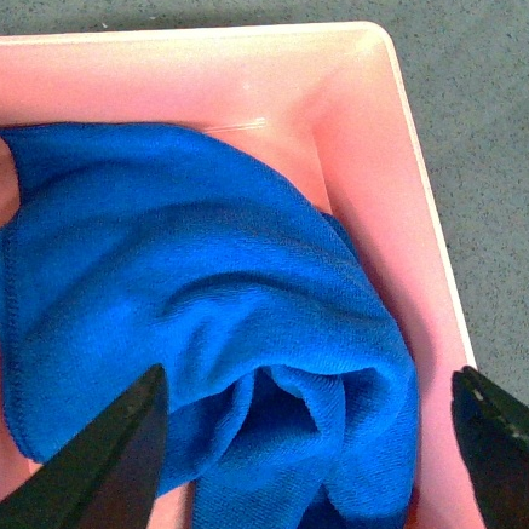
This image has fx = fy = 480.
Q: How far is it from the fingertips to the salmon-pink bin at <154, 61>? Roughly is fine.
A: about 0.20 m
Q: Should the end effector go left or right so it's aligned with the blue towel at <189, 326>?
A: left
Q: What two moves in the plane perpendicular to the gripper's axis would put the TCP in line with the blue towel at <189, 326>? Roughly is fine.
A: 0.04 m left, then 0.08 m down
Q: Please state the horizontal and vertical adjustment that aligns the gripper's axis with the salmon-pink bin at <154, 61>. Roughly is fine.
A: 0.06 m left, then 0.04 m up
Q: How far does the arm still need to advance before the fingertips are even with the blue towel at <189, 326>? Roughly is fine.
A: about 0.12 m
